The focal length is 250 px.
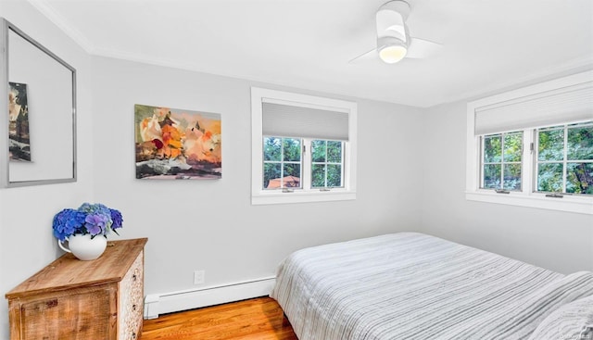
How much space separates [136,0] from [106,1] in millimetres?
190

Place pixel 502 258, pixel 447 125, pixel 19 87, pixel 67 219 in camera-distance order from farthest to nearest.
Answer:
pixel 447 125 > pixel 502 258 > pixel 67 219 > pixel 19 87

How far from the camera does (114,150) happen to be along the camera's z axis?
84.5 inches

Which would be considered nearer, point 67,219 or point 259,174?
point 67,219

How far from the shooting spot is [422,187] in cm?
366

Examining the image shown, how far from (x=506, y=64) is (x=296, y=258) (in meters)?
2.58

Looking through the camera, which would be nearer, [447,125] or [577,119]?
[577,119]

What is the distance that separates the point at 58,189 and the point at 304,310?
178cm

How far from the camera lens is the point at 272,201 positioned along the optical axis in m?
2.72

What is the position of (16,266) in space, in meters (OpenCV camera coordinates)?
(-1.41, 0.48, 1.26)

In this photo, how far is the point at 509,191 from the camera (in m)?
2.76

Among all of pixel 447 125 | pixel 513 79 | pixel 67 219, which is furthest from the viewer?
pixel 447 125

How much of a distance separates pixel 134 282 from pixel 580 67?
3989 millimetres

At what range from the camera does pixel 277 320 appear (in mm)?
2238

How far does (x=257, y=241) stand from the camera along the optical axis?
8.75 ft

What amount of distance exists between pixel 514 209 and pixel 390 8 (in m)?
2.52

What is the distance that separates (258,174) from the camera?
2660 mm

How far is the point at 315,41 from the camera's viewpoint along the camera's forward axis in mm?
1938

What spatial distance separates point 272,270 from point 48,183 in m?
2.01

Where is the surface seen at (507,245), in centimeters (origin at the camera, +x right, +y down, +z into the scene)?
(225, 80, 268)

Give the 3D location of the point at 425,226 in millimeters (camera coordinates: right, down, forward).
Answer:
(1864, 815, 3613)

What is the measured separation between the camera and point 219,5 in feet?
4.99

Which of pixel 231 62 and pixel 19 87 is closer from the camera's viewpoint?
pixel 19 87
